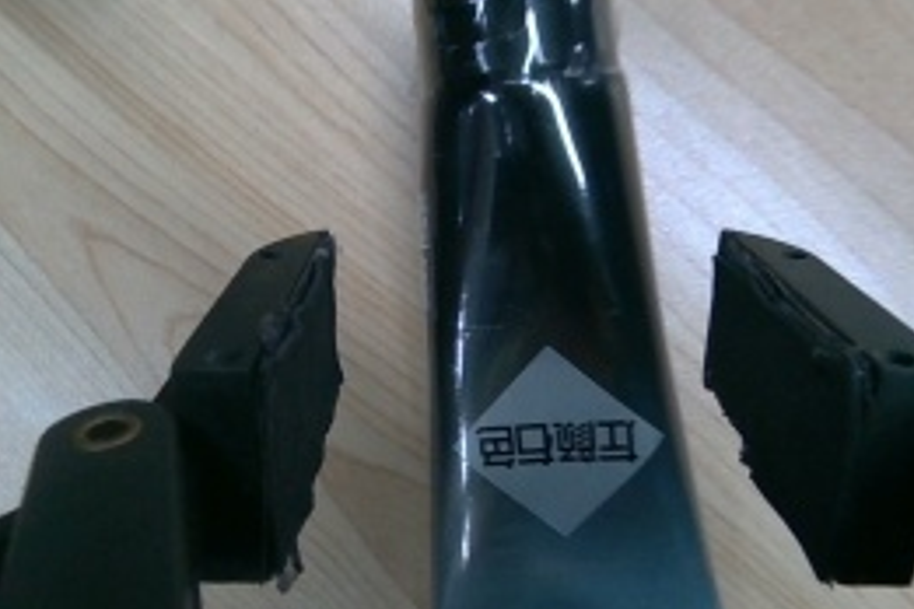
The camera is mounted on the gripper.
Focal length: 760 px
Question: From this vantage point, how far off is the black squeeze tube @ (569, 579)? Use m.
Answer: roughly 0.121 m

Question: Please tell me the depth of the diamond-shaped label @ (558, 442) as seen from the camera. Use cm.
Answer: roughly 12.5 cm

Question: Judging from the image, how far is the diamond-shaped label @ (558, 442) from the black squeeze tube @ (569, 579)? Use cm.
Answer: roughly 2.1 cm

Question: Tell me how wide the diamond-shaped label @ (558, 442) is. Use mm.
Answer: roughly 24 mm

